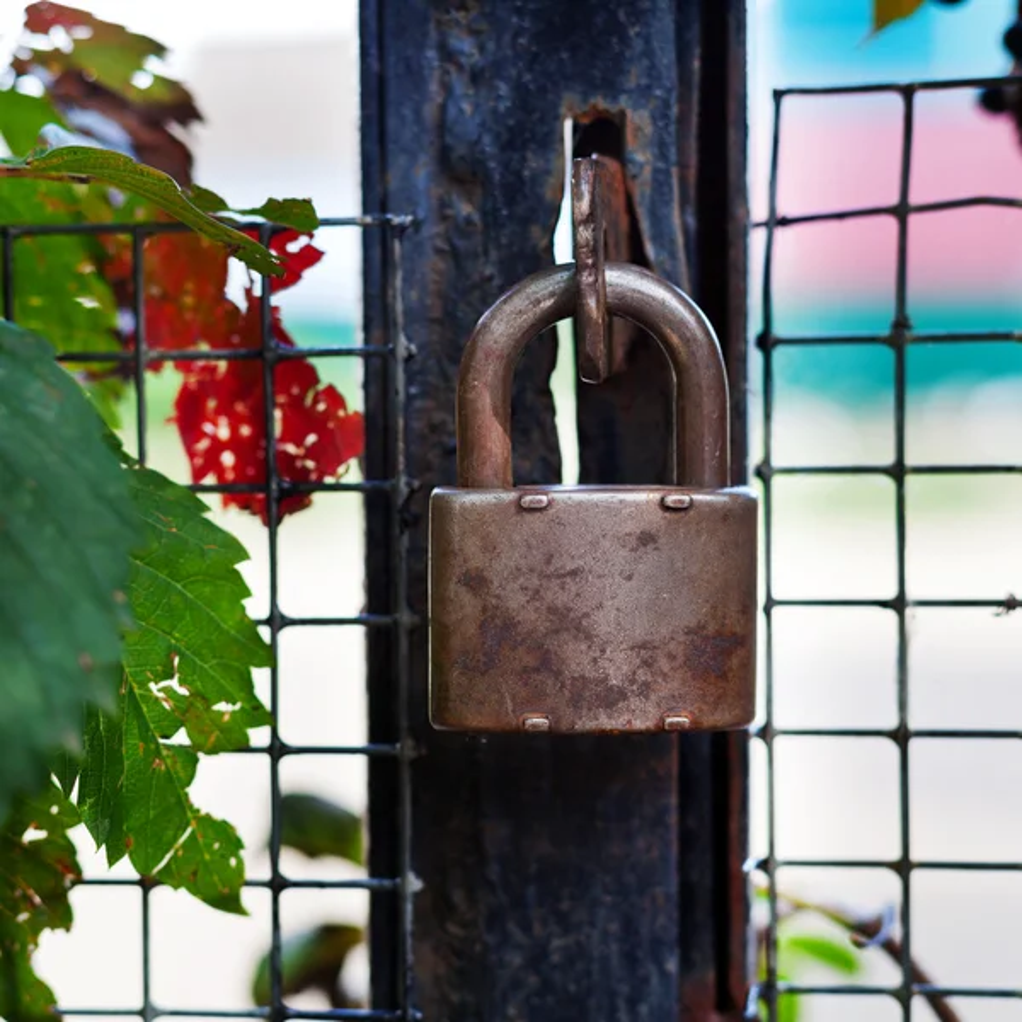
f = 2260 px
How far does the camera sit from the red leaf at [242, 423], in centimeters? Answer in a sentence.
The camera sees the red leaf at [242, 423] at a depth of 49.6 cm.

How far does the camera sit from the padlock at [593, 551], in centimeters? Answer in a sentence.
The camera sees the padlock at [593, 551] at a depth of 41.4 cm.

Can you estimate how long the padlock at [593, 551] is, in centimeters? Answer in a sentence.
The physical length of the padlock at [593, 551] comes to roughly 8.6 cm.

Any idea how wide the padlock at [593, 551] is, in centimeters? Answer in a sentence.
The real width of the padlock at [593, 551] is roughly 5.9 cm.

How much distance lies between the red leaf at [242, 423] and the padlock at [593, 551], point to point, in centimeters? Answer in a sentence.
The real-world distance between the red leaf at [242, 423] and the padlock at [593, 551] is approximately 11.4 cm.

